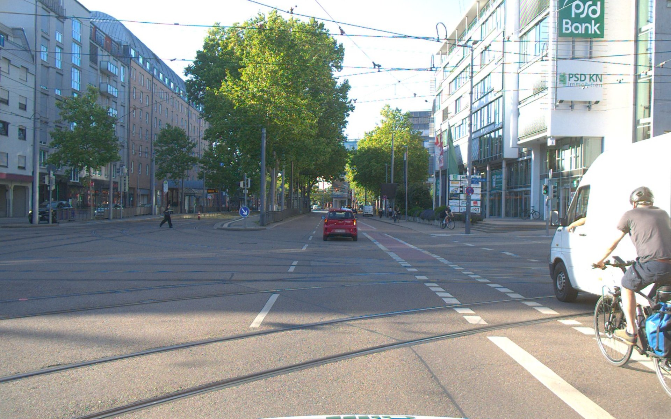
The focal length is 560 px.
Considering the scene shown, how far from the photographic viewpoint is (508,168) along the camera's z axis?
6143cm

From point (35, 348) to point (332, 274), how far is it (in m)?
7.83

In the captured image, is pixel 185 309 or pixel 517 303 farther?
pixel 517 303

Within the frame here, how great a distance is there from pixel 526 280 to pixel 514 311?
419 cm

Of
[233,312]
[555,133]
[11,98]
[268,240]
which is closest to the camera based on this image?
[233,312]

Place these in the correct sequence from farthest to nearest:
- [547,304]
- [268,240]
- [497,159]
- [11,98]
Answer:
[497,159], [11,98], [268,240], [547,304]

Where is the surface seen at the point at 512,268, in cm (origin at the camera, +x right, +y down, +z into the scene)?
(467, 162, 1534)

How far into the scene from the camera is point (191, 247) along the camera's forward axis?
2085 cm

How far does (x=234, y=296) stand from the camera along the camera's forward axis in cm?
972

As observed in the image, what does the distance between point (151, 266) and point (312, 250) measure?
7142mm

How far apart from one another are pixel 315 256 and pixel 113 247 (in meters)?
7.68

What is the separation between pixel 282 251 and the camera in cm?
1997

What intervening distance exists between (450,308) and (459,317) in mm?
701

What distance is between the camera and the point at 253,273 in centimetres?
1318

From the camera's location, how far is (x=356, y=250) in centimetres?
2061

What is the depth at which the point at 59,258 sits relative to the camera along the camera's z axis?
15.9 meters

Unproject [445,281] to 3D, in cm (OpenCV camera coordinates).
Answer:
(230, 157, 1236)

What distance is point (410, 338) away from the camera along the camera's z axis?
6.86m

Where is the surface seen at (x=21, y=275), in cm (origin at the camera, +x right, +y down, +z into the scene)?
(-687, 142, 1214)

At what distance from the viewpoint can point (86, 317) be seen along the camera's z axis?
25.7ft

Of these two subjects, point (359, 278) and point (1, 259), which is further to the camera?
point (1, 259)

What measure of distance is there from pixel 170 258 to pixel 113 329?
9.73 meters

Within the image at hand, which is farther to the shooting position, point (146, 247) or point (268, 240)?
point (268, 240)
